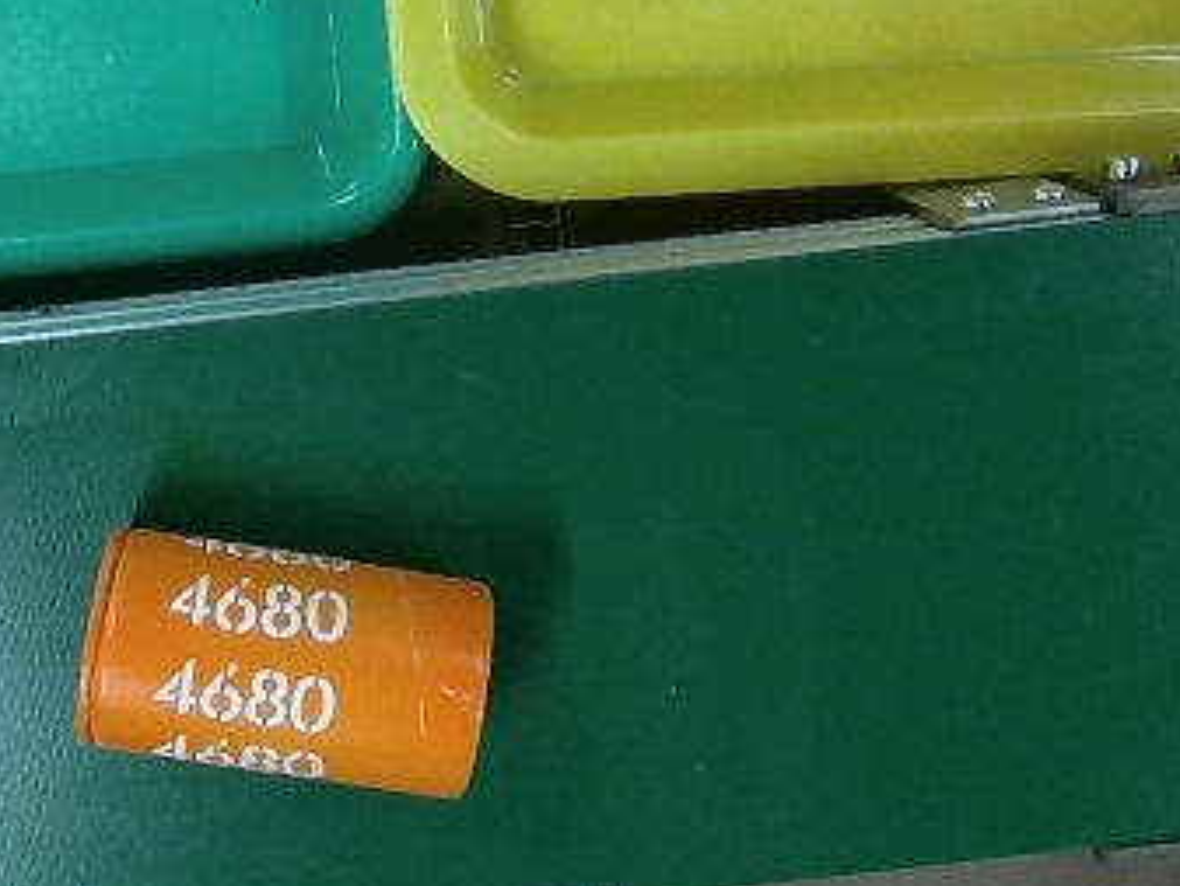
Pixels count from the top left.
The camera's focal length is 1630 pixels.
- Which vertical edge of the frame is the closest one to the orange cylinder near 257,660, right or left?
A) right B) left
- B) left
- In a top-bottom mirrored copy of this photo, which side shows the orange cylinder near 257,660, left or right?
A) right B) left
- B) left
